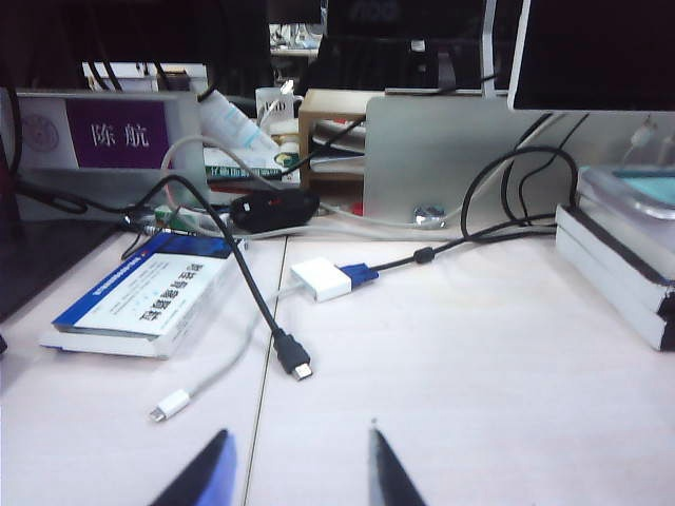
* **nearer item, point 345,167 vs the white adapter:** white adapter
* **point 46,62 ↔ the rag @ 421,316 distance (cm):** Not found.
